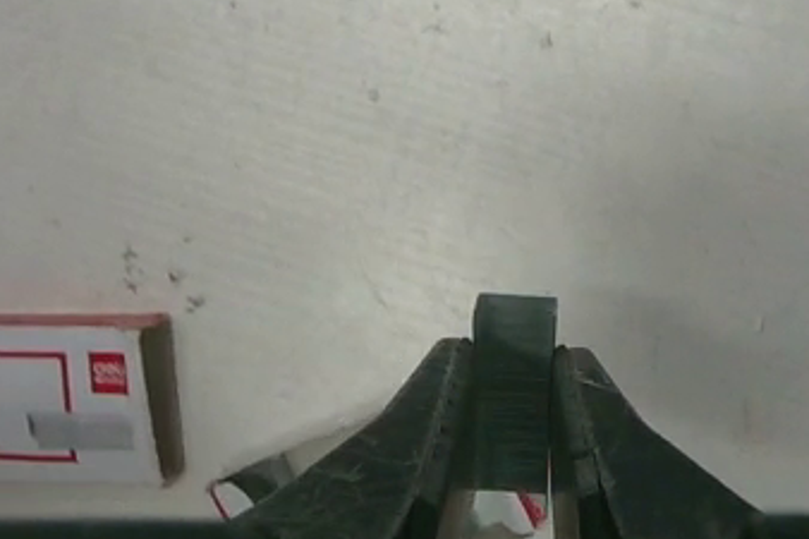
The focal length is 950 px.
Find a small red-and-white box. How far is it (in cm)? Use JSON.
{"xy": [17, 394], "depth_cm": 21.6}
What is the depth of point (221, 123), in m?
0.21
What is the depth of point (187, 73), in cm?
21.0
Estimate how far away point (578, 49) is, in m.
0.20
